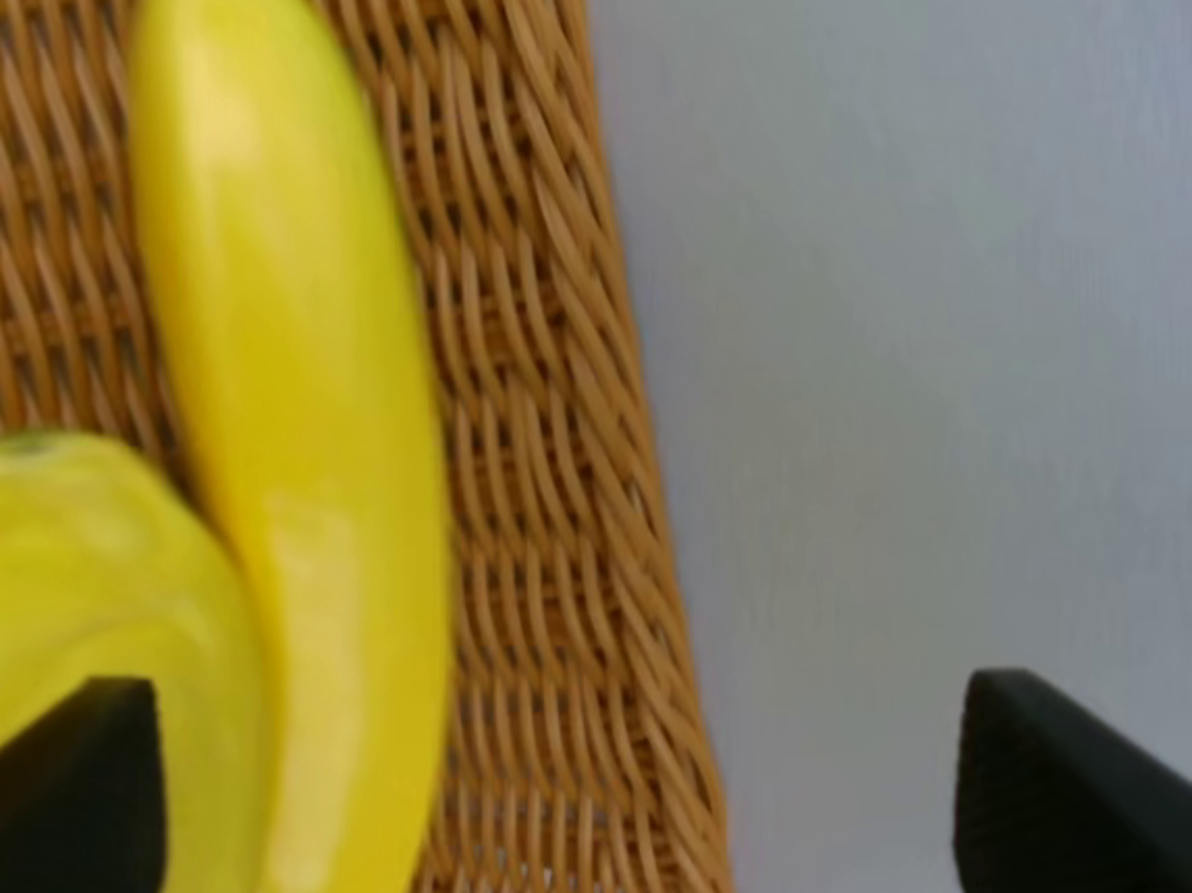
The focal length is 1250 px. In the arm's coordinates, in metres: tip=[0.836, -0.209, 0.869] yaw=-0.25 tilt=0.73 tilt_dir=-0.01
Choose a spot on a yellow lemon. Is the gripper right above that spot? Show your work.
Yellow lemon: pixel (32, 624)
Spot straight below the gripper: (264, 578)
Gap right in the picture ≈ -0.031 m
Gap up in the picture ≈ 0.003 m
Picture right, in the arm's axes = (cos(yaw), sin(yaw)) = (cos(-0.25), sin(-0.25)) = (0.969, -0.247)
Picture up, in the arm's axes = (-sin(yaw), cos(yaw)) = (0.247, 0.969)
Move = gap right × picture right + gap up × picture up = -0.031 × (0.969, -0.247) + 0.003 × (0.247, 0.969) = (-0.029, 0.011) m
New position = tip + move = (0.836, -0.209) + (-0.029, 0.011) = (0.807, -0.198) m
Distance to move = √((-0.029)² + 0.011²) = 0.031 m
Lined up (within 0.02 m)? 0.031 ≥ 0.02, so no
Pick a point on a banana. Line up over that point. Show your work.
Banana: pixel (302, 433)
Spot straight below the gripper: (264, 578)
Gap right in the picture ≈ 0.006 m
Gap up in the picture ≈ 0.019 m
Picture right, in the arm's axes = (cos(yaw), sin(yaw)) = (cos(-0.25), sin(-0.25)) = (0.969, -0.247)
Picture up, in the arm's axes = (-sin(yaw), cos(yaw)) = (0.247, 0.969)
Move = gap right × picture right + gap up × picture up = 0.006 × (0.969, -0.247) + 0.019 × (0.247, 0.969) = (0.011, 0.017) m
New position = tip + move = (0.836, -0.209) + (0.011, 0.017) = (0.847, -0.192) m
Distance to move = √(0.011² + 0.017²) = 0.02025 m
Lined up to begin with (within 0.02 m)? 0.02025 ≥ 0.02, so no
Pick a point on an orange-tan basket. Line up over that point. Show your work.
Orange-tan basket: pixel (528, 329)
Spot straight below the gripper: (264, 578)
Gap right in the picture ≈ 0.044 m
Gap up in the picture ≈ 0.029 m
Picture right, in the arm's axes = (cos(yaw), sin(yaw)) = (cos(-0.25), sin(-0.25)) = (0.969, -0.247)
Picture up, in the arm's axes = (-sin(yaw), cos(yaw)) = (0.247, 0.969)
Move = gap right × picture right + gap up × picture up = 0.044 × (0.969, -0.247) + 0.029 × (0.247, 0.969) = (0.050, 0.017) m
New position = tip + move = (0.836, -0.209) + (0.050, 0.017) = (0.886, -0.192) m
Distance to move = √(0.050² + 0.017²) = 0.053 m
Lined up to begin with (within 0.02 m)? 0.053 ≥ 0.02, so no
